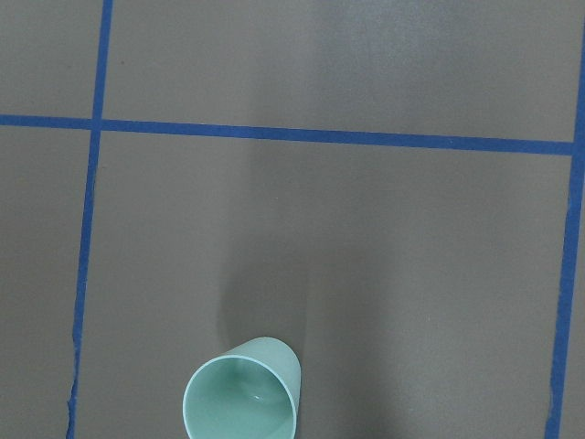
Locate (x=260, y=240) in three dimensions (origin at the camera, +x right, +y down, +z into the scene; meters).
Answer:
(-0.027, 0.019, 0.358)

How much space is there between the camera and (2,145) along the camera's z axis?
1.315 ft

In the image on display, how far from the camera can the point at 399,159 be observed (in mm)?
338

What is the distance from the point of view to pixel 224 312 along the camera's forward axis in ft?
1.192

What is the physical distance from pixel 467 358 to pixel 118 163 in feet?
1.110

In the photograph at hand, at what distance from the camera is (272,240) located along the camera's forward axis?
1.168 ft

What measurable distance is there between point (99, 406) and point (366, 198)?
0.304 metres

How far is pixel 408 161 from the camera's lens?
1.106 ft

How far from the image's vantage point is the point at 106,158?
0.382m

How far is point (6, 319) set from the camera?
15.75 inches

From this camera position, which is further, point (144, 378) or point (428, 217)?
point (144, 378)

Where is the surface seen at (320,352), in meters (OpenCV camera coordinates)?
(0.023, 0.111, 0.349)

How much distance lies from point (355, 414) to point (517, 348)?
0.138 m

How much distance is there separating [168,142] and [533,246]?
310 mm

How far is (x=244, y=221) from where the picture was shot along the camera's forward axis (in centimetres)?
36.0

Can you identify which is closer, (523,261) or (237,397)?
(523,261)

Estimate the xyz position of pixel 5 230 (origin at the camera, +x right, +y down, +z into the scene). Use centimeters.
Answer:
(-27.3, 1.2, 40.0)

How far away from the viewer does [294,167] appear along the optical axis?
35.3cm

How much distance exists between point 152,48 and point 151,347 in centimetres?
26.6

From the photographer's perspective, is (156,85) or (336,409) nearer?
(336,409)

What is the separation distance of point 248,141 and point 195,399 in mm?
205
